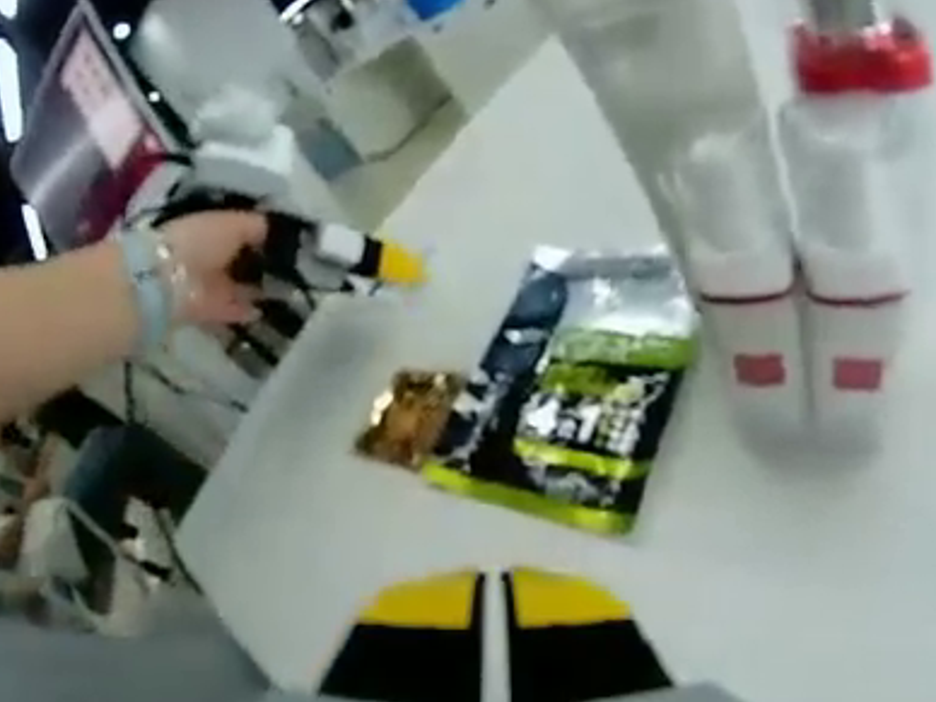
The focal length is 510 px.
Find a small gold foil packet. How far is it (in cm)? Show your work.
Location: (411, 411)
Opposite edges: (387, 461), (429, 371)
Span in the image = sqrt((429 - 387)**2 + (461 - 371)**2) = 99 px
Actual span ~ 6.0 cm
Distance from the camera = focal length * actual span / span in the image = 510 * 6.0 / 99 = 30.9 cm
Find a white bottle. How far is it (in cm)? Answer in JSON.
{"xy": [850, 131], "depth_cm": 8.0}
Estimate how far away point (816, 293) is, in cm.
10.4
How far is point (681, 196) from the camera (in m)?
0.11
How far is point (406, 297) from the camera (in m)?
0.38
